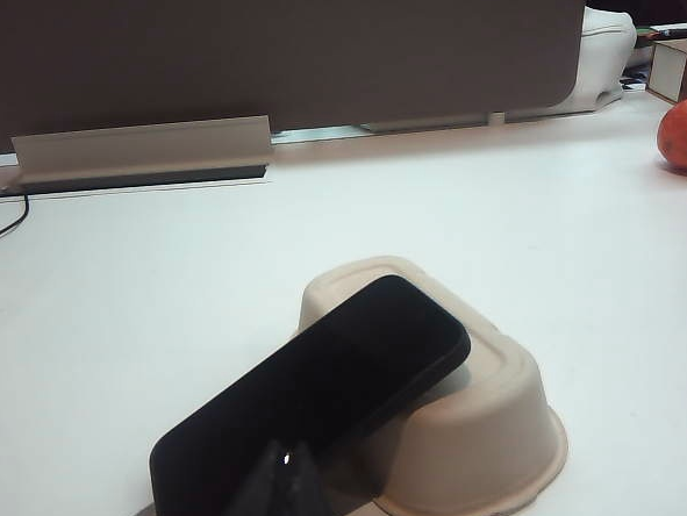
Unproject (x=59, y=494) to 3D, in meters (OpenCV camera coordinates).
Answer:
(-0.150, 0.125, 0.279)

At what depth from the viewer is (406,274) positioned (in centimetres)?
34.7

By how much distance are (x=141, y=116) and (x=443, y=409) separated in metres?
0.69

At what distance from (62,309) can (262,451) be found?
0.929 ft

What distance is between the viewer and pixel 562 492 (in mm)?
260

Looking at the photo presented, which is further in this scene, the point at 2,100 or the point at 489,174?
the point at 2,100

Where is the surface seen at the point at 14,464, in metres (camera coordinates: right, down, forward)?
(-0.187, 0.117, 0.299)

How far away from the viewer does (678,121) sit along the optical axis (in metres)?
0.57

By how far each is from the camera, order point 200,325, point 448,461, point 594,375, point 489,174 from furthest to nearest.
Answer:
point 489,174 > point 200,325 > point 594,375 > point 448,461

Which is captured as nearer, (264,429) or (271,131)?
(264,429)

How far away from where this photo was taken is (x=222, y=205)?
24.13 inches

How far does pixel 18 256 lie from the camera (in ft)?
1.76

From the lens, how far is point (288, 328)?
0.39m

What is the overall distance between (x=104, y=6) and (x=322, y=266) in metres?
0.50

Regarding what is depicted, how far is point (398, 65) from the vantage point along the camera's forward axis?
73.7 cm

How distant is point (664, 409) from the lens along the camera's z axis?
300mm

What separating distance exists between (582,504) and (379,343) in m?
0.12

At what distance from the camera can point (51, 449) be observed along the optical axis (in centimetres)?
30.8

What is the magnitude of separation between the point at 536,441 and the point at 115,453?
22.9 centimetres

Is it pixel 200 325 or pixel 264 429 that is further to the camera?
pixel 200 325

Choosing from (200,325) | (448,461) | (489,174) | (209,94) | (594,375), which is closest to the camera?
(448,461)

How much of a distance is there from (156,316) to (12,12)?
1.784 feet

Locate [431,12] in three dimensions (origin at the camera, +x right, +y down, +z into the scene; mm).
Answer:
(116, -324, 702)
